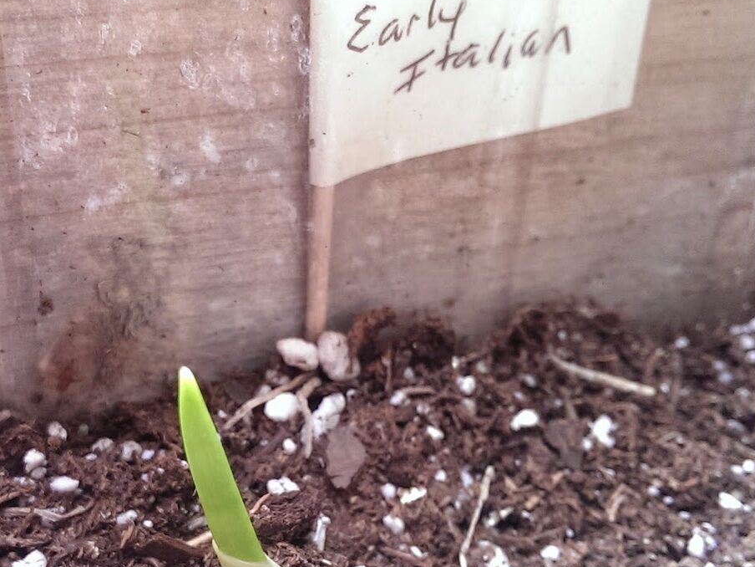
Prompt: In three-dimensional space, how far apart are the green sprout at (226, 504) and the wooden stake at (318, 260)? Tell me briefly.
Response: roughly 6.5 cm

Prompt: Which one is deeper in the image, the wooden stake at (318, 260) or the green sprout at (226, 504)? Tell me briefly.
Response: Looks like the wooden stake.

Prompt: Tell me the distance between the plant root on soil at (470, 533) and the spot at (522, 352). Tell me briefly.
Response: That's roughly 4.8 cm.

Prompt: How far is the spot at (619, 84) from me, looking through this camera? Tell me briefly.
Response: 27.3 cm from the camera.

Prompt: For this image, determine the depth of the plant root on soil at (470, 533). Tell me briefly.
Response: Around 25.9 cm.

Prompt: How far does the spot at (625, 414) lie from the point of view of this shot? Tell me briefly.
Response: It's 28.6 cm away.

